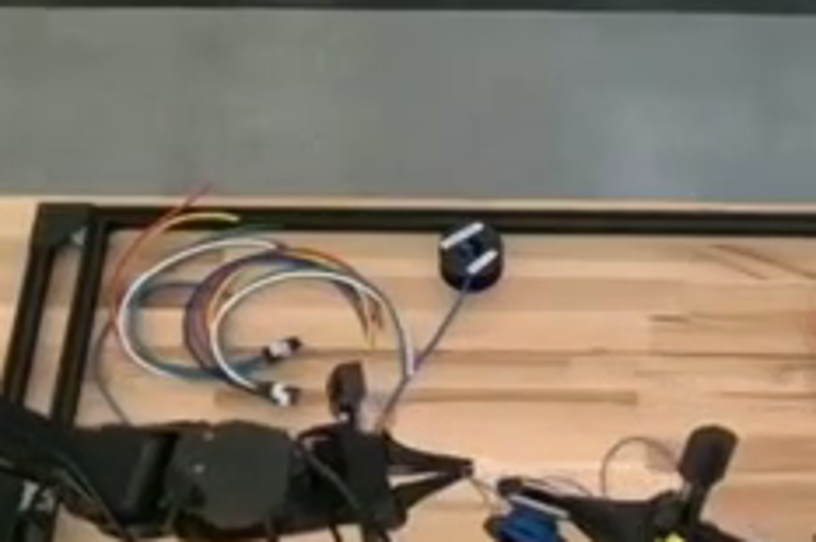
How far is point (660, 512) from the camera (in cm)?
74.3
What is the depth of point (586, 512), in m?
0.780
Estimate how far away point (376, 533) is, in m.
0.834
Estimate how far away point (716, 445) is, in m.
0.716
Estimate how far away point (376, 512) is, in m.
0.818
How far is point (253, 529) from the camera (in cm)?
79.7
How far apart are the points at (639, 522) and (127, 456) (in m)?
0.355
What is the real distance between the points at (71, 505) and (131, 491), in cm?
4.5
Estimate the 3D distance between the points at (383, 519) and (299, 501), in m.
0.064
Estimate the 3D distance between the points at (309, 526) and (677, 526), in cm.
26.6
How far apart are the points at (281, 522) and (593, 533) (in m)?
0.223
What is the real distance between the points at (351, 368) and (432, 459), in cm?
9.3
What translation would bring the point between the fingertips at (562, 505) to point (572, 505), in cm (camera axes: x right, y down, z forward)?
0.7, -0.1, -1.0
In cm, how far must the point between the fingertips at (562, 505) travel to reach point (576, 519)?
1.8
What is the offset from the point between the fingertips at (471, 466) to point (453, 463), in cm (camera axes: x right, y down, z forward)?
-1.3, -0.3, -1.2
